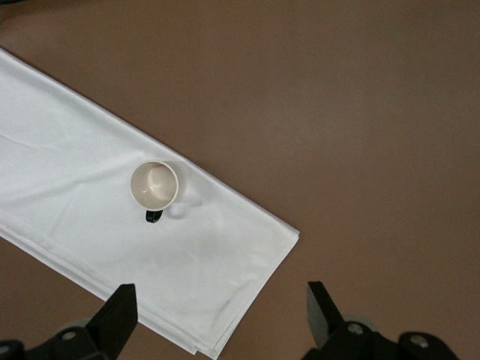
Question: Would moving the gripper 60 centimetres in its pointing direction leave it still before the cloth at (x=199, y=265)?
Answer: no

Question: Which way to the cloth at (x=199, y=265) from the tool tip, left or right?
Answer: left

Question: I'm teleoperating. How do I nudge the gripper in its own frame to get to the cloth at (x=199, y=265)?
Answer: 6.5 centimetres left, 14.0 centimetres down, 36.2 centimetres forward

